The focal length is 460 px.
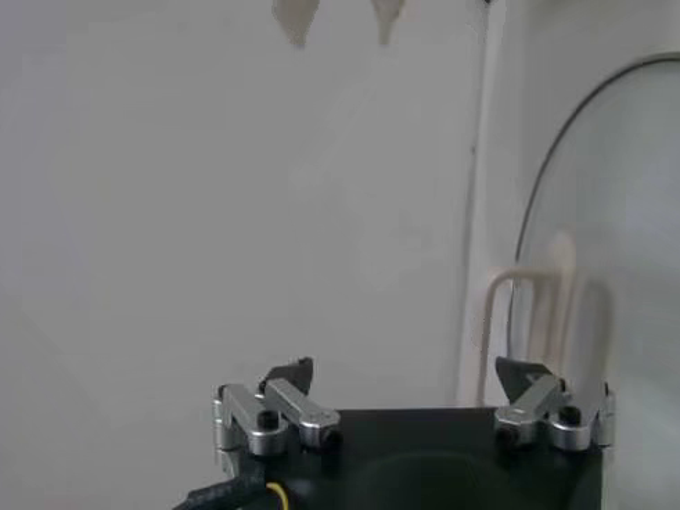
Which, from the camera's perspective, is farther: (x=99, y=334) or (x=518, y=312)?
(x=99, y=334)

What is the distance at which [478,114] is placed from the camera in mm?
551

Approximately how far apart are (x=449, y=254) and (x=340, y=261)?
5.56 inches

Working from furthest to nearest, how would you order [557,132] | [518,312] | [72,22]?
1. [72,22]
2. [518,312]
3. [557,132]

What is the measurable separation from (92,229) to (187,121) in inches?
7.16

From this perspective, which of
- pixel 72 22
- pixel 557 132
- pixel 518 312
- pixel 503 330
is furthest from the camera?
pixel 72 22

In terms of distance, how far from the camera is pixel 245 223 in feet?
1.943

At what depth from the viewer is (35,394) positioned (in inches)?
24.74

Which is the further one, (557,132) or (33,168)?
(33,168)

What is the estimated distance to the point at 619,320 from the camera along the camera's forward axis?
208 mm

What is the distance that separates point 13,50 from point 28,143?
0.353 ft

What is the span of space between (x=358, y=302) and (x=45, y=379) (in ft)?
1.385

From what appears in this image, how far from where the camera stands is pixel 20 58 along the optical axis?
577 millimetres

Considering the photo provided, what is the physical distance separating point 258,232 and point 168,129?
165 mm

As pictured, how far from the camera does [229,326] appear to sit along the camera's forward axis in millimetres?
610

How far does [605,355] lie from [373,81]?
1.450 feet

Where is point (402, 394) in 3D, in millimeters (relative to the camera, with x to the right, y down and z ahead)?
(85, 186, 603)

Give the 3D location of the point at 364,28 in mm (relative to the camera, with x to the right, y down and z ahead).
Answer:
(31, -274, 552)

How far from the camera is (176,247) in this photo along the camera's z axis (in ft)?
1.959

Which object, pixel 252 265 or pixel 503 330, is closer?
pixel 503 330

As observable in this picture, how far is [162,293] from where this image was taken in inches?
23.79

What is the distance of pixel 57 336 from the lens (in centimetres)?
61.8

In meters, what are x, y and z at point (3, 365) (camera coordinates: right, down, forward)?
(-0.434, 0.143, 0.624)
